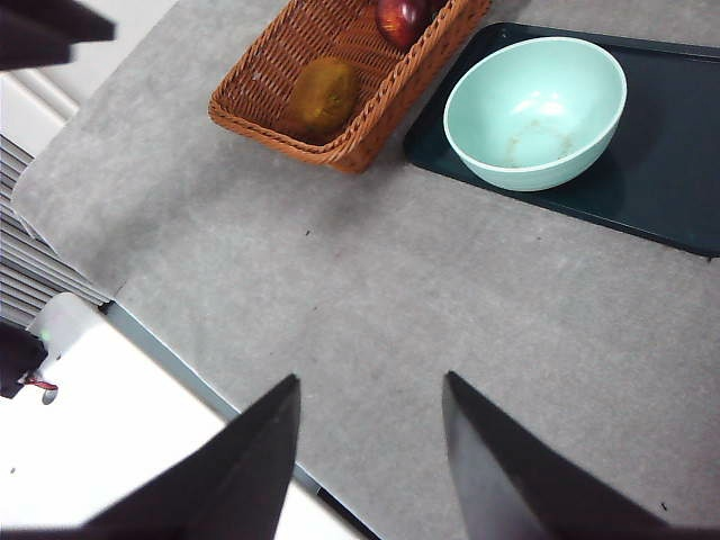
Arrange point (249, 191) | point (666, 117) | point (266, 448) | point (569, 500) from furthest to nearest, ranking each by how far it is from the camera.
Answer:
point (249, 191) → point (666, 117) → point (266, 448) → point (569, 500)

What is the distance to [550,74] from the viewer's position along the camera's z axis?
0.386m

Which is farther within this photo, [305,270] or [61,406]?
[61,406]

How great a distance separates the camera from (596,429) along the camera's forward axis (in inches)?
11.65

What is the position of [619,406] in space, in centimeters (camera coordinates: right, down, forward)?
(14.6, 8.0, 29.7)

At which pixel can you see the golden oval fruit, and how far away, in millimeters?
(324, 96), 448 millimeters

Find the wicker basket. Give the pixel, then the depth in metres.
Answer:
(270, 80), 0.522 metres

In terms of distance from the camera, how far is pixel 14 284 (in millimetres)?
1450

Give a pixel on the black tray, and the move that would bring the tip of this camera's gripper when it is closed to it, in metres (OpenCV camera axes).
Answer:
(676,180), offset (0.204, -0.088, 0.217)

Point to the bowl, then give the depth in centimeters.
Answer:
[536,113], 40.2 centimeters

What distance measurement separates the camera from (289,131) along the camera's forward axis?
51.4 centimetres

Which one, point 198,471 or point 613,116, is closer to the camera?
point 198,471

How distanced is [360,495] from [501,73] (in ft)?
1.054

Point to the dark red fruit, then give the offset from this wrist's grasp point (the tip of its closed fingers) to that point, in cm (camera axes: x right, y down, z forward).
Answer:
(401, 17), offset (2.7, -24.8, 32.0)

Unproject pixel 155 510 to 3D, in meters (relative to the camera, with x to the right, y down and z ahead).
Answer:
(-0.029, 0.033, 0.070)

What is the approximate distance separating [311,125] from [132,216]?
240 millimetres

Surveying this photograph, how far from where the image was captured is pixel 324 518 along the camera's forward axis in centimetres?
33.3

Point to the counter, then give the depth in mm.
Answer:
[370, 304], 391 mm

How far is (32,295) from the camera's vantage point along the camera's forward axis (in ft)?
4.940

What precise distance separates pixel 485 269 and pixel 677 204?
0.129 metres

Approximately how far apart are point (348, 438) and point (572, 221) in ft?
0.719

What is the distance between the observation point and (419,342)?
362 millimetres

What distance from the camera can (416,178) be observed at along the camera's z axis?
1.422 ft
